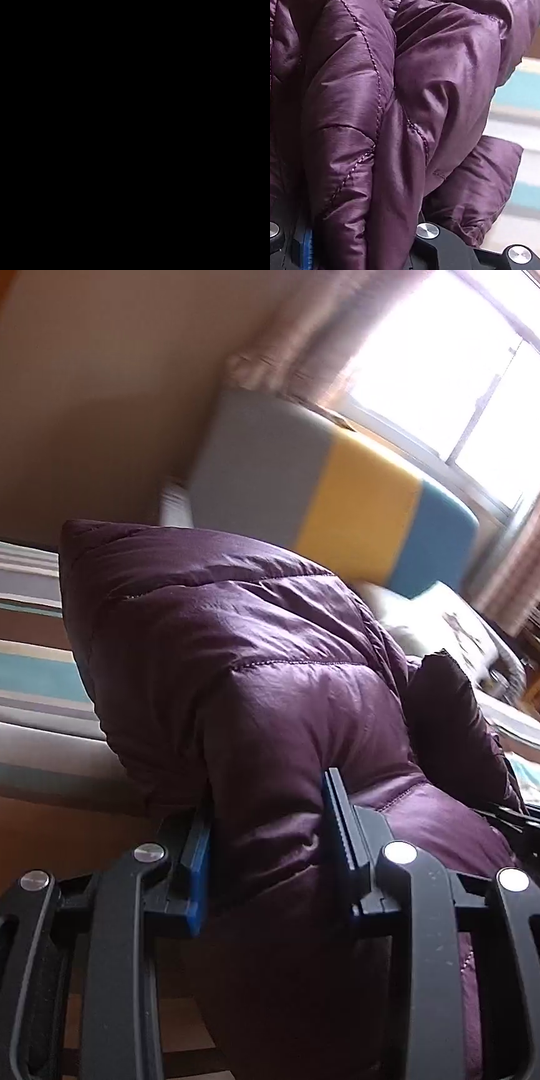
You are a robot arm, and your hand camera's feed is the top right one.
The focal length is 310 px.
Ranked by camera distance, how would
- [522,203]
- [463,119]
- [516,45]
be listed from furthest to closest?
1. [522,203]
2. [516,45]
3. [463,119]

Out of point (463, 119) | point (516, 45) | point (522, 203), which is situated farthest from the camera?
point (522, 203)

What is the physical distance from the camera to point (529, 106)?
245 mm

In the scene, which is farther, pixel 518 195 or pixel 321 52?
pixel 518 195

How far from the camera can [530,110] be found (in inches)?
9.55

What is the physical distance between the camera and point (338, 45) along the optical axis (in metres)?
0.10

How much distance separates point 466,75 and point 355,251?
67 mm

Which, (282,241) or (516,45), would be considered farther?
(516,45)

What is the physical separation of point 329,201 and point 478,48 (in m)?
0.07

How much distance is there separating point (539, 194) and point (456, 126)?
139mm

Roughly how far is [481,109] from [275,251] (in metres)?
0.08

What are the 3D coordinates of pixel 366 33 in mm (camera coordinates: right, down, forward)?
(-13, -36, 105)

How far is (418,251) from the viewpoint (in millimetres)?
84

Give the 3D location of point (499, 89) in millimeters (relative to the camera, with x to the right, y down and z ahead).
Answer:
(84, -38, 259)

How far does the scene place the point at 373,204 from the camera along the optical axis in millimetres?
87

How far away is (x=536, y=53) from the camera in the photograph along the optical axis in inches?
10.71

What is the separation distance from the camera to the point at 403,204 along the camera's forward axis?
8.5 cm

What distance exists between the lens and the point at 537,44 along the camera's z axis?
0.28 metres

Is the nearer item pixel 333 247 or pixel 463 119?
pixel 333 247

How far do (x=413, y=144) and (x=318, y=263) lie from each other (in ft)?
0.15

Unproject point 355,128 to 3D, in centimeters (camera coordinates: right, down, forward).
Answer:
(-1.5, -0.2, 9.2)

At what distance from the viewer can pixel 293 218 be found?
0.09 m

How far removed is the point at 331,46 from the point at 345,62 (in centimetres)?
1.0
